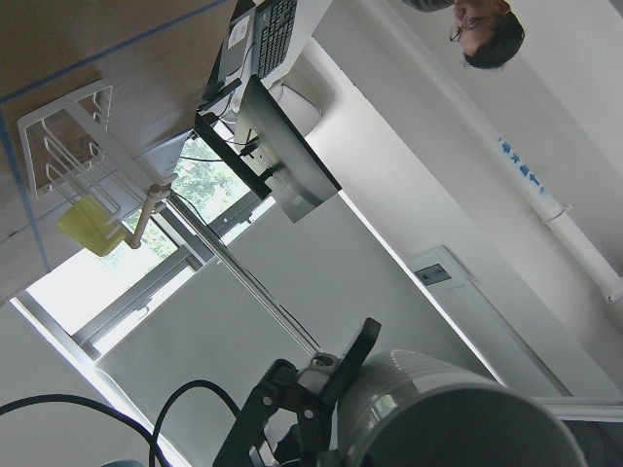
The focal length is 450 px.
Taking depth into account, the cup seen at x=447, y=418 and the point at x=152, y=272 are 257 centimetres apart.
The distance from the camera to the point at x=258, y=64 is 135 centimetres.
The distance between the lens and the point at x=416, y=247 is 279 centimetres.
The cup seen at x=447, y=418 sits 22 centimetres from the camera.
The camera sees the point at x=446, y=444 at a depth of 24 centimetres.
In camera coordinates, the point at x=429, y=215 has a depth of 253 centimetres.
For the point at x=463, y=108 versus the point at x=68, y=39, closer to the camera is the point at x=68, y=39.
